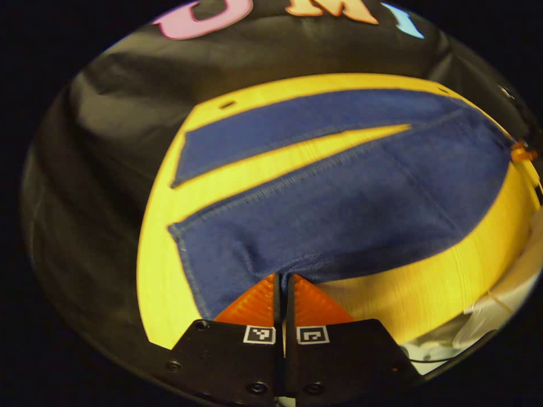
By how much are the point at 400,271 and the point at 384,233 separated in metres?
0.047

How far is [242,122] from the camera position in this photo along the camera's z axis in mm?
346

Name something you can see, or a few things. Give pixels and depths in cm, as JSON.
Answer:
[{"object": "jeans", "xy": [331, 209], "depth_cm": 18.4}]

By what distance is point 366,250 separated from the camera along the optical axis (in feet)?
0.483

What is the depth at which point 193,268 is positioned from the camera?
0.189 metres

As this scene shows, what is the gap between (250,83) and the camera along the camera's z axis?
48.0cm

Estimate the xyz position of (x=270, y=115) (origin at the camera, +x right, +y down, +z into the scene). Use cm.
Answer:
(-0.5, -21.0, 33.7)

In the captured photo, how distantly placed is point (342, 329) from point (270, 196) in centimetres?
17.8

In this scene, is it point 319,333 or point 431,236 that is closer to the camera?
point 319,333

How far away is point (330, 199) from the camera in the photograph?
192 mm

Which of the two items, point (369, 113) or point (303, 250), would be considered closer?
point (303, 250)

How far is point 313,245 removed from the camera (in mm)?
165

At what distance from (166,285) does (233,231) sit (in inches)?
5.22

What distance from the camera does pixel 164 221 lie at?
0.251 m

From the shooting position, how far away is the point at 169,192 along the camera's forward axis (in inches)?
11.28

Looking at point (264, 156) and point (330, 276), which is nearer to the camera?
point (330, 276)

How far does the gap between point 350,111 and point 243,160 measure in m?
0.236

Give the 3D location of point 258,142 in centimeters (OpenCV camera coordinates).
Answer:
(-2.3, -11.8, 29.2)
